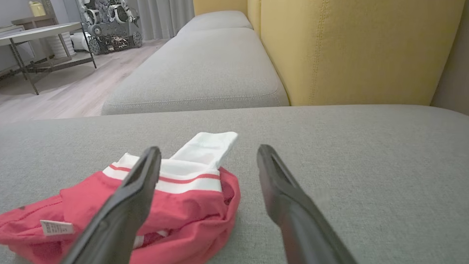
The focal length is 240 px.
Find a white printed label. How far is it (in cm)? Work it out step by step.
Location: (54, 228)
Endpoints: (42, 228), (73, 228)
Apparent span = 73 - 42 = 31 px
Physical span ~ 2.8 cm
Depth = focal length * physical span / apparent span = 240 * 2.8 / 31 = 21.7 cm
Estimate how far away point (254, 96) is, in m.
0.648
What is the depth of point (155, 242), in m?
0.207
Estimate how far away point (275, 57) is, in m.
0.908
